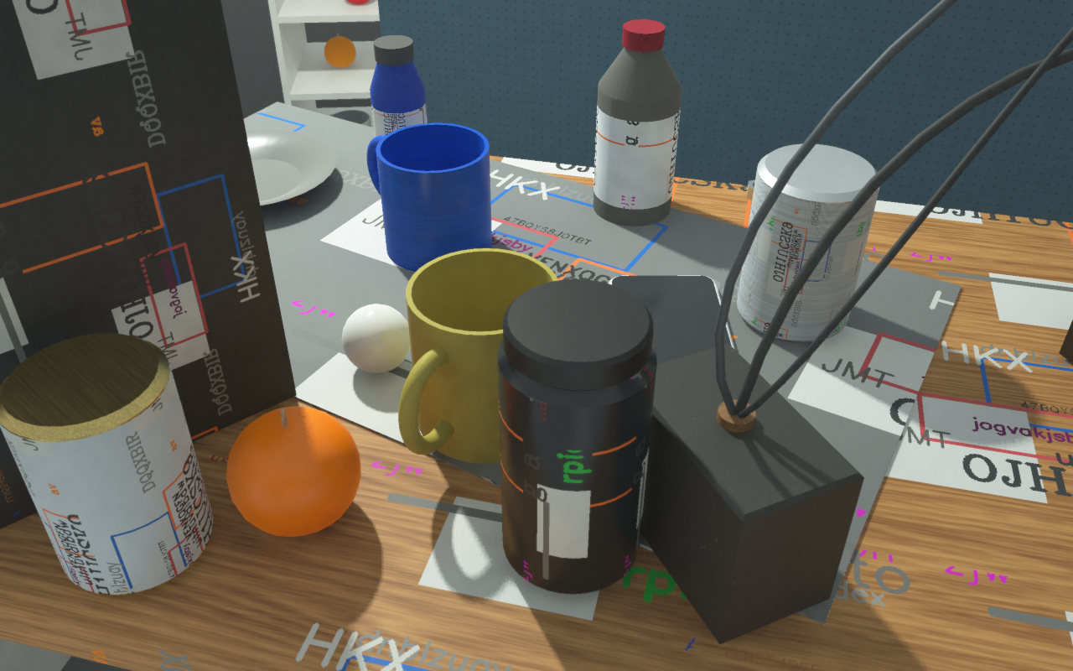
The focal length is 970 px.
Relative to pixel [196, 150], the bottle @ [637, 130] is further back by 232 mm.
The real-world distance between the mug @ [458, 354] and the bottle @ [637, 130] is approximately 284 mm.
The direct distance between the can @ [108, 461] and the ball @ [376, 338] works out to 191 mm.
Seen from the camera, the mug @ [458, 354] lies at a depth of 499 mm.
Judging by eye, pixel [123, 517] is 439 mm from the camera.
